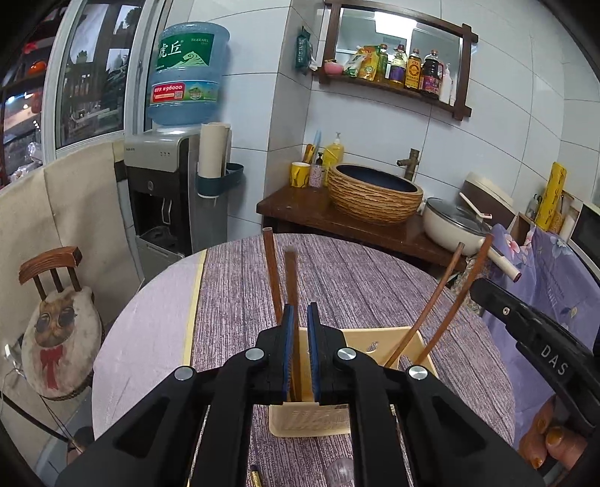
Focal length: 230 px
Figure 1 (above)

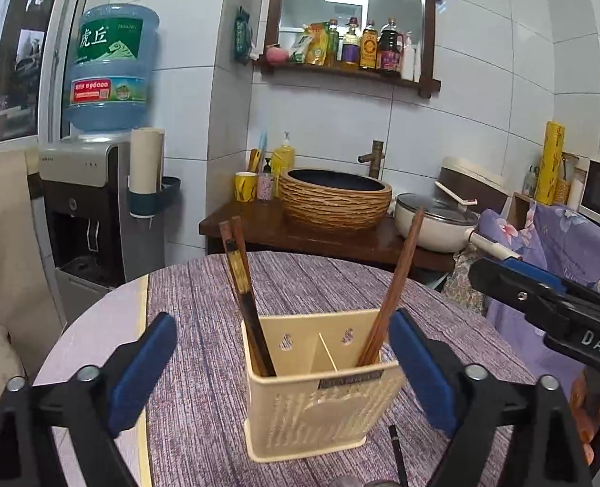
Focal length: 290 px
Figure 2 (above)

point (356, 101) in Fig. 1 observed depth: 0.901 meters
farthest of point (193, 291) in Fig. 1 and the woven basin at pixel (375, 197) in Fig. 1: The woven basin at pixel (375, 197) in Fig. 1
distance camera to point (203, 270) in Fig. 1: 0.451 meters
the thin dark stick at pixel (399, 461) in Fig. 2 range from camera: 0.246 meters
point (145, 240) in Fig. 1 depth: 0.770 meters
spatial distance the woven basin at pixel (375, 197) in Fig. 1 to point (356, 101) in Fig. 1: 0.577 meters
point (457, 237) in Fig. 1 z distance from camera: 0.628 meters
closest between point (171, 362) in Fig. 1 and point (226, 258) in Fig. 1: Point (171, 362) in Fig. 1
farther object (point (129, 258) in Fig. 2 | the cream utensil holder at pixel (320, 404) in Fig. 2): Point (129, 258) in Fig. 2
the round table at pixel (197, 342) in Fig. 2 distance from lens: 0.394 meters
